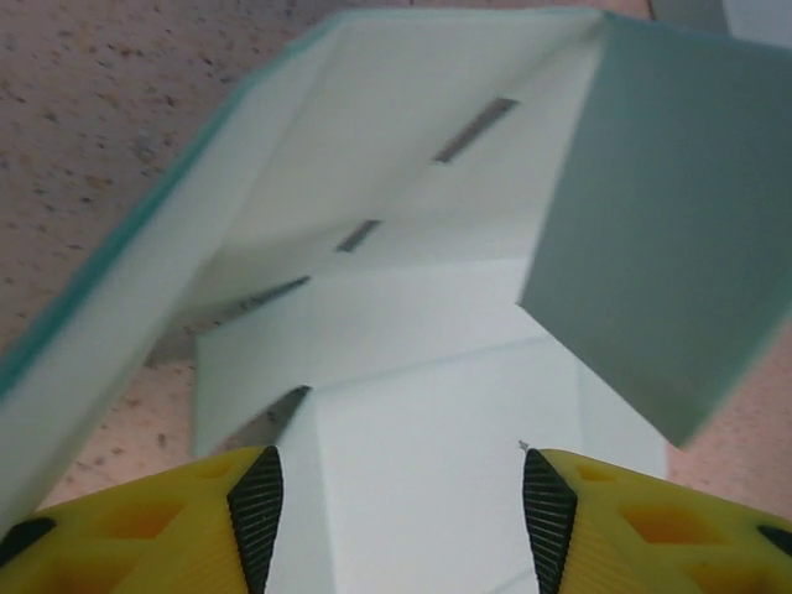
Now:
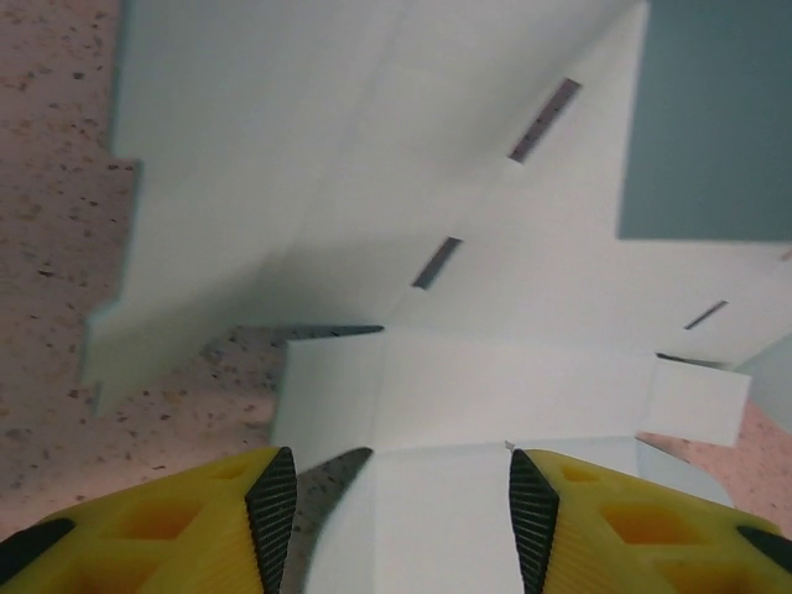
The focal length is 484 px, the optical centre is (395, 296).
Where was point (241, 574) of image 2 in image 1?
on the gripper
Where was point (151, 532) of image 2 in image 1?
on the gripper
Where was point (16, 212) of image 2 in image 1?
out of view
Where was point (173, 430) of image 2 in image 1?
[94, 214]
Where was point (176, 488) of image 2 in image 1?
on the gripper
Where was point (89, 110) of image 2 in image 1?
out of view
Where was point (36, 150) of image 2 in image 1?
out of view
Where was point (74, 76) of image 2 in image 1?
out of view
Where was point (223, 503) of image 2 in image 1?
on the gripper
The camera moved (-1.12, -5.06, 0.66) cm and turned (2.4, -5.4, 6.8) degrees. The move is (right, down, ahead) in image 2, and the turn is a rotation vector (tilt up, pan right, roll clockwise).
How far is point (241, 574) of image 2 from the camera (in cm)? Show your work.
In image 1: it moves with the camera, so can't triangulate
Depth ≈ 6.6 cm
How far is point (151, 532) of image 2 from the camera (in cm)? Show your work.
In image 1: it moves with the camera, so can't triangulate
Depth ≈ 6.9 cm
